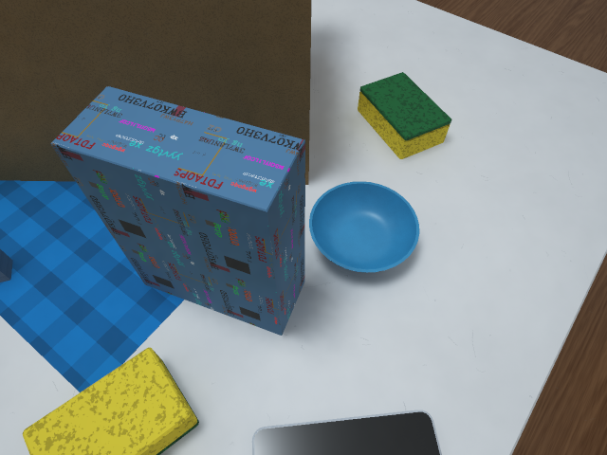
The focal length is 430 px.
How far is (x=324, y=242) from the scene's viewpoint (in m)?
0.449

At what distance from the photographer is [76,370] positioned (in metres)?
0.388

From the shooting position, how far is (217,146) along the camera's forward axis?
0.885 ft

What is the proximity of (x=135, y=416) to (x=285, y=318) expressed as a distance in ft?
0.466

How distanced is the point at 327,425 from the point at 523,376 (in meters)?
0.180

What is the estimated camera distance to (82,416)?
33.3 centimetres

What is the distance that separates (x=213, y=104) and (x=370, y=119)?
0.735 feet

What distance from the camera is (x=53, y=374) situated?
15.19 inches

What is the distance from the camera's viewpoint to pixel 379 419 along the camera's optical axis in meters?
0.357

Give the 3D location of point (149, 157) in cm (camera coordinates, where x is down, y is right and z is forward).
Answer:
(-4.2, -9.4, 26.4)

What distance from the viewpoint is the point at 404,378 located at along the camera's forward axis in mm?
384

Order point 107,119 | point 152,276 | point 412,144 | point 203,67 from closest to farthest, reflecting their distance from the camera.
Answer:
point 107,119, point 203,67, point 152,276, point 412,144

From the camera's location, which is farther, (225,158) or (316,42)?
(316,42)

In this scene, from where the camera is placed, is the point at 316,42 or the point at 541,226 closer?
the point at 541,226

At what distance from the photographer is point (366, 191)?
47.4 cm

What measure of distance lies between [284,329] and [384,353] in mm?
95

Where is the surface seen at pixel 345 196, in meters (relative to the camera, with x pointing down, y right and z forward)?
(-0.034, 0.046, 0.475)
